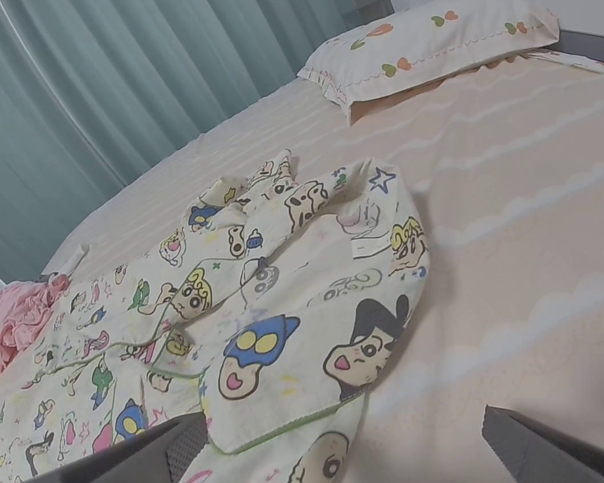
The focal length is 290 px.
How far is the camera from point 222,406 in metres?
0.137

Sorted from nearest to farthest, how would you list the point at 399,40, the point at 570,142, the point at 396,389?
the point at 396,389
the point at 570,142
the point at 399,40

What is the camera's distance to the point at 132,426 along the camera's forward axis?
17.9 cm

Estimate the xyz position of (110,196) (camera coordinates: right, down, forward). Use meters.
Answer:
(-1.184, -0.295, 1.667)

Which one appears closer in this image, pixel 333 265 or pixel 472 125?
pixel 333 265

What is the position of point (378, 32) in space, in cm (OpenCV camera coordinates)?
(11.5, -34.7, 42.1)

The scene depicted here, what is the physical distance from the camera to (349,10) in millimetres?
1271

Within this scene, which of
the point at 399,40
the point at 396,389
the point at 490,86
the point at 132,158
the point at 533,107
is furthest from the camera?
the point at 132,158

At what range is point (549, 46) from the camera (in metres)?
0.348

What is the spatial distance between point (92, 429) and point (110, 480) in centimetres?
23.6

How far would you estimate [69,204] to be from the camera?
5.457 ft

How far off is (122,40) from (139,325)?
5.313 ft

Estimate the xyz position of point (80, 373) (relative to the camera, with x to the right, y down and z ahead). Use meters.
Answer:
(-0.242, 0.134, 0.258)

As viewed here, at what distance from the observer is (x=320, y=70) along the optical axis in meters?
0.774

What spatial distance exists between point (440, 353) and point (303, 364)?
0.067 meters

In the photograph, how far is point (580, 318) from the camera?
9.8cm

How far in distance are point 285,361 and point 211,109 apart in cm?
160.4

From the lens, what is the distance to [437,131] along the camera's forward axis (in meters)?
0.288

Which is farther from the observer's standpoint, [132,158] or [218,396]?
[132,158]

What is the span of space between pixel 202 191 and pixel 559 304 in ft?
1.770

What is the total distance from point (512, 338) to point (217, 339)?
191 millimetres

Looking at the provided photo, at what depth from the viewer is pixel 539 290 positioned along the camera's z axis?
0.120 meters

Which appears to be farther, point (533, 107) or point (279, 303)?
point (533, 107)
